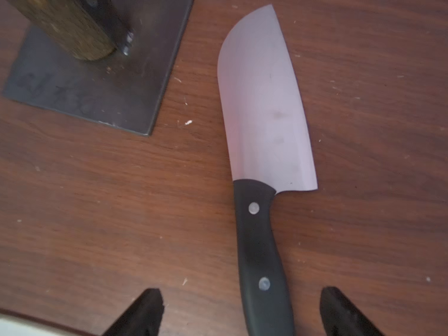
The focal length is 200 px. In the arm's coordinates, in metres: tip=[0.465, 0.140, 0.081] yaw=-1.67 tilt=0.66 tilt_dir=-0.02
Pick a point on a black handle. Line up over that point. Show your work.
Black handle: pixel (266, 303)
Where the gripper would land: (239, 270)
Gap right in the picture ≈ 0.019 m
Gap up in the picture ≈ -0.017 m
Picture right, in the arm's axes = (cos(yaw), sin(yaw)) = (cos(-1.67), sin(-1.67)) = (-0.099, -0.995)
Picture up, in the arm's axes = (-sin(yaw), cos(yaw)) = (0.995, -0.099)
Move = gap right × picture right + gap up × picture up = 0.019 × (-0.099, -0.995) + (-0.017) × (0.995, -0.099) = (-0.019, -0.017) m
Goal = tip + move = (0.465, 0.140) + (-0.019, -0.017) = (0.446, 0.123) m
Distance to move = √((-0.019)² + (-0.017)²) = 0.025 m
Lined up to begin with (within 0.02 m)? 0.025 ≥ 0.02, so no
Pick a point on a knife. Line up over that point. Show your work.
Knife: pixel (272, 167)
Where the gripper would land: (239, 270)
Gap right in the picture ≈ 0.026 m
Gap up in the picture ≈ 0.071 m
Picture right, in the arm's axes = (cos(yaw), sin(yaw)) = (cos(-1.67), sin(-1.67)) = (-0.099, -0.995)
Picture up, in the arm's axes = (-sin(yaw), cos(yaw)) = (0.995, -0.099)
Move = gap right × picture right + gap up × picture up = 0.026 × (-0.099, -0.995) + 0.071 × (0.995, -0.099) = (0.068, -0.033) m
Goal = tip + move = (0.465, 0.140) + (0.068, -0.033) = (0.533, 0.107) m
Distance to move = √(0.068² + (-0.033)²) = 0.076 m
Lined up to begin with (within 0.02 m)? 0.076 ≥ 0.02, so no
